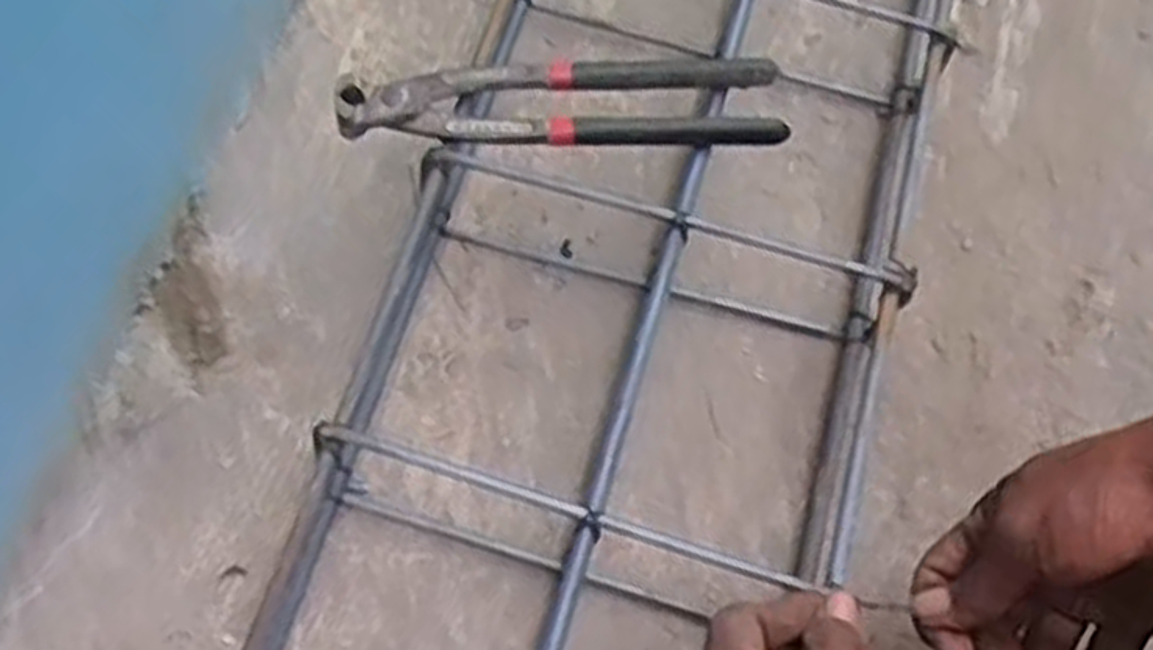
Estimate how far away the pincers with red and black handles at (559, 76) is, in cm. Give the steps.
Endpoints: (337, 128), (782, 122)
True size ≈ 21.9 cm
Apparent size = sqrt((782 - 337)^2 + (128 - 122)^2) = 445 px
Focal length ≈ 1240 px
Distance from the camera = focal length * true size / apparent size = 1240 * 21.9 / 445 = 61.0 cm
